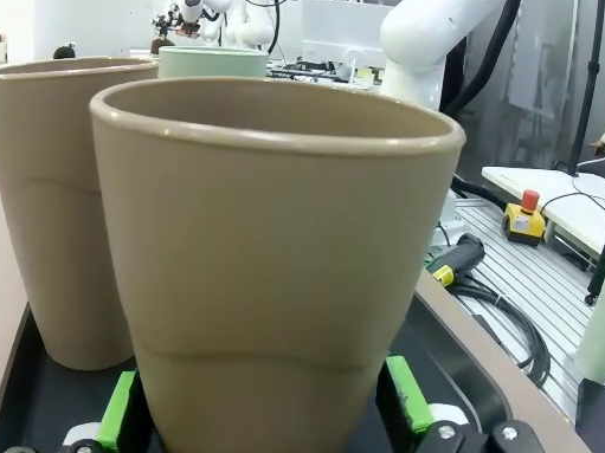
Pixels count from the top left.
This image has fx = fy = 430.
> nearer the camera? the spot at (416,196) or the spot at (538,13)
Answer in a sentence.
Pretty sure it's the spot at (416,196).
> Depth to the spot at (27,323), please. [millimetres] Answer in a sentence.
Its depth is about 209 millimetres.
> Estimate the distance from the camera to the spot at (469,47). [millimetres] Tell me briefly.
Looks like 3539 millimetres.
